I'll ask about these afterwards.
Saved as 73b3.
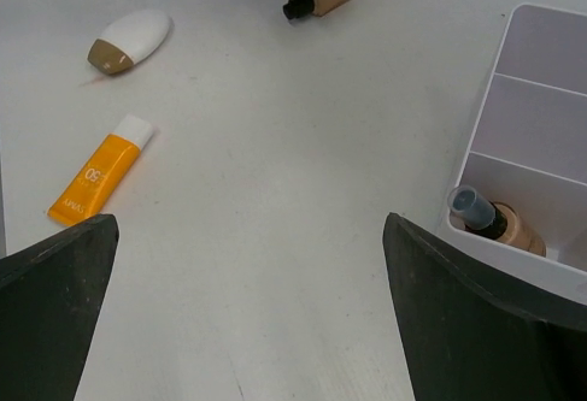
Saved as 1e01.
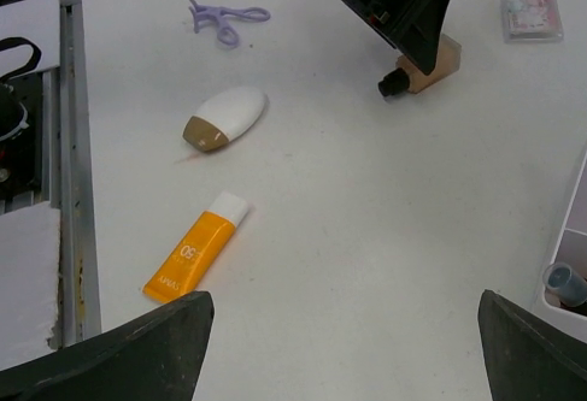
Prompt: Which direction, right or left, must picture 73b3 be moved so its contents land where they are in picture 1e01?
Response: right

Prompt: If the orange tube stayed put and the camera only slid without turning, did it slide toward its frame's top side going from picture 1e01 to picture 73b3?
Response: no

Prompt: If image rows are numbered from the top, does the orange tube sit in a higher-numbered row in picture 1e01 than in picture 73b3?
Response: yes

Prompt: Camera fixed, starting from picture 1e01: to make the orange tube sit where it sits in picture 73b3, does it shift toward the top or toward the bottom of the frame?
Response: toward the top

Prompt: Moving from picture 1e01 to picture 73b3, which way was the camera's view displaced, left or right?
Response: right

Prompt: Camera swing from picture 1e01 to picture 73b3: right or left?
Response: right

